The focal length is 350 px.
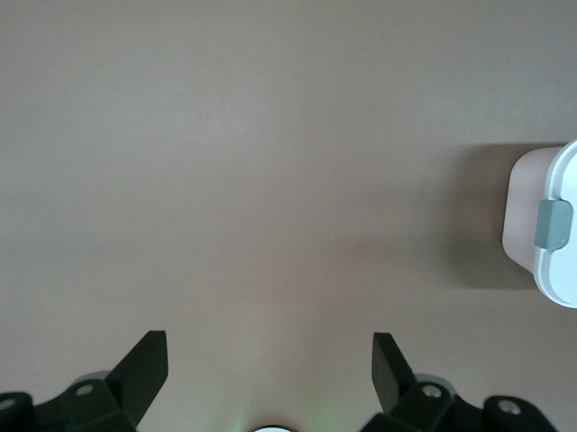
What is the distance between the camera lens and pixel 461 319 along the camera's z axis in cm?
64.4

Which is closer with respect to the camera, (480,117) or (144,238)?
(480,117)

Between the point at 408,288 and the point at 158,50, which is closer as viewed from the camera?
the point at 158,50

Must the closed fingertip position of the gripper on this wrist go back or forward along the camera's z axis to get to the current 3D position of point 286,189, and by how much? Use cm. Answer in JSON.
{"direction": "forward", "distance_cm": 44.4}

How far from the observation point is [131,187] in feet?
2.02

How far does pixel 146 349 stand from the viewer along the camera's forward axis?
0.13m

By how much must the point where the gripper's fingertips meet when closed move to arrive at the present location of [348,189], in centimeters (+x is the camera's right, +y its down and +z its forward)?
(10.9, -11.5, 44.0)

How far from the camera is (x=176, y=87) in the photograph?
58.1cm

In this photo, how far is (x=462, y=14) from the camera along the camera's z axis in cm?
54.4

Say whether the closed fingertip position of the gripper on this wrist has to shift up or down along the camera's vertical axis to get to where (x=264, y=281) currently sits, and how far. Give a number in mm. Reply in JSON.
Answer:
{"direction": "down", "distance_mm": 51}

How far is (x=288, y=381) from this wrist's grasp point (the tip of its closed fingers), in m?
0.58

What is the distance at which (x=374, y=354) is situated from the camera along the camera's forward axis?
0.15 metres

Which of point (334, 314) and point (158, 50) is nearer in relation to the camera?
point (158, 50)

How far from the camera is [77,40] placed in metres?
0.57

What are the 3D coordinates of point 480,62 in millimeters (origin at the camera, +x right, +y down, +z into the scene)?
(304, -254, 557)

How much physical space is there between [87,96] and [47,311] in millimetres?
416

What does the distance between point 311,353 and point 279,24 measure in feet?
1.91

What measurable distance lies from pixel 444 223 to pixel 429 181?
0.263ft

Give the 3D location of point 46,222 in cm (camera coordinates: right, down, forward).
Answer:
(-44.9, 0.5, 63.5)

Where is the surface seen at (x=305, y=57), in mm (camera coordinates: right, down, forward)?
(22, -265, 565)

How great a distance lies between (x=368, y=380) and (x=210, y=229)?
1.379 feet

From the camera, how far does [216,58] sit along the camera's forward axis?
570 millimetres

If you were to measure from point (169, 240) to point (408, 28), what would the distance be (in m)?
0.54

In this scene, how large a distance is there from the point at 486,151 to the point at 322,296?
378 mm

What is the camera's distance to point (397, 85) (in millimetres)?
568
